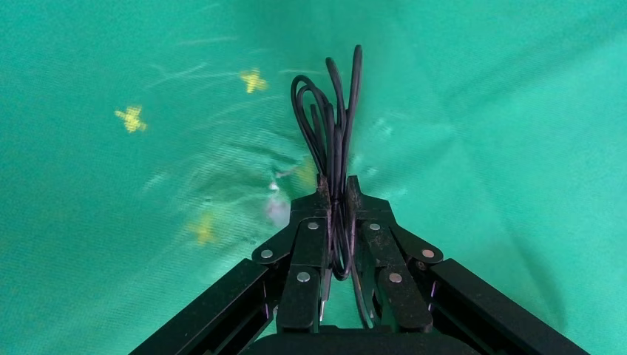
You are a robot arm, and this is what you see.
**Question:** How far does the spot at pixel (537, 236) lie from the point of view of this shot?
**Answer:** around 20.3cm

**Question:** what depth is the spot at pixel (327, 67) at
**Answer:** around 18.5cm

**Question:** is the spot at pixel (171, 61) further away than 9.8cm from cam
**Answer:** yes

**Question:** Using depth, how far is the spot at pixel (537, 236) from the spot at pixel (171, 61)?
**Answer:** around 24.2cm

**Question:** From this vantage point, how far off is the spot at pixel (60, 121)?
**Answer:** around 16.0cm

**Question:** how far away is the spot at pixel (251, 216) from the camera in this shot
**Answer:** around 17.4cm

**Question:** is the spot at pixel (67, 186) further away than 30cm from cam
**Answer:** no

